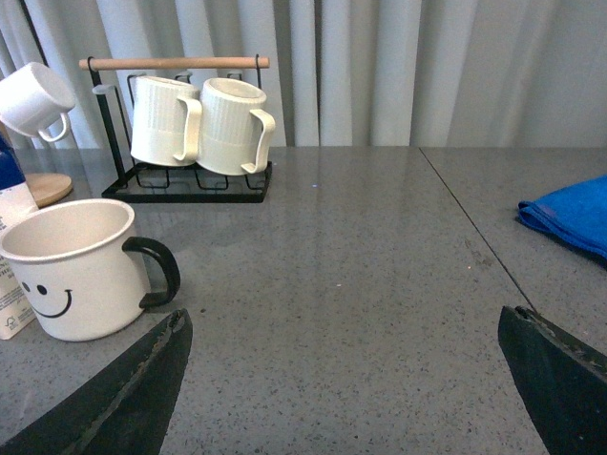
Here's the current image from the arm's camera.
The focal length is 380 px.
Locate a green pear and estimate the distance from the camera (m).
I don't see the green pear anywhere in the frame.
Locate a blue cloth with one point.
x=571, y=217
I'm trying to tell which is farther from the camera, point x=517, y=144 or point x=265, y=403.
point x=517, y=144
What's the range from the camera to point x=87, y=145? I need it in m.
approximately 0.770 metres
